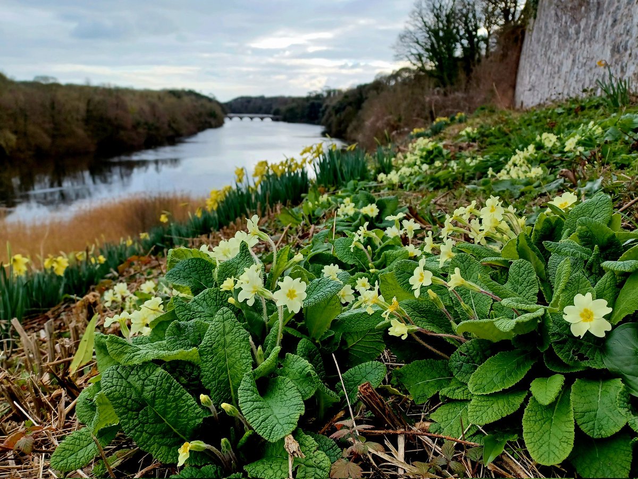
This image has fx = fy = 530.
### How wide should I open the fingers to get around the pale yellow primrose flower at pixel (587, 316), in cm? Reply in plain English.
Measured across, the pale yellow primrose flower at pixel (587, 316) comes to 3.2 cm.

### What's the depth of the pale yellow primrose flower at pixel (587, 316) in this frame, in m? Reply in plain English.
The camera sees the pale yellow primrose flower at pixel (587, 316) at a depth of 0.340 m.

